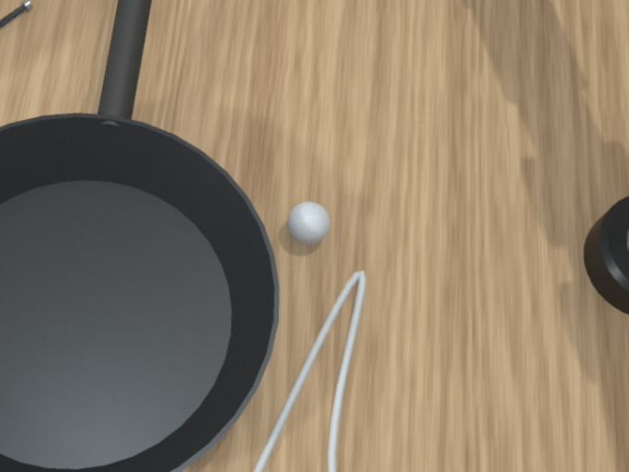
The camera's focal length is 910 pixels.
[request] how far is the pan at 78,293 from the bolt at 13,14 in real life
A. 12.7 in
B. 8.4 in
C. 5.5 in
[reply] B
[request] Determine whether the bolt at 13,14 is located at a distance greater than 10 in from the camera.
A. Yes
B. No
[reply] A
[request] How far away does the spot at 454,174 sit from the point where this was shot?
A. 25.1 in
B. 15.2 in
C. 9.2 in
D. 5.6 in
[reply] A
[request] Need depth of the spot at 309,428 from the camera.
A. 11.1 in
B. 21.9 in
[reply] B
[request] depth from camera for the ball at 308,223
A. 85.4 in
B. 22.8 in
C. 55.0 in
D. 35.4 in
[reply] B
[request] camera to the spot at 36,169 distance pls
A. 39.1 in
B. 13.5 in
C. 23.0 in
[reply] C
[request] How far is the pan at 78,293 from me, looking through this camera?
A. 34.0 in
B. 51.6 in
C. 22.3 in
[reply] C
